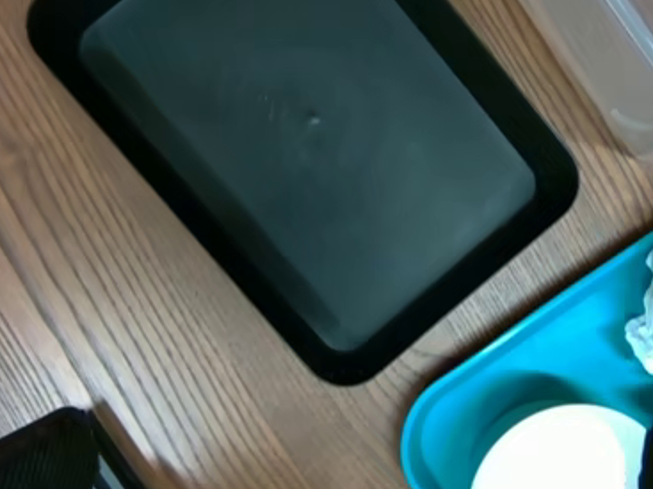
How far would the fingers have to move in a straight line to touch the black tray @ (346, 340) (centimeters)? Round it. Write numbers in words.
twenty-six centimetres

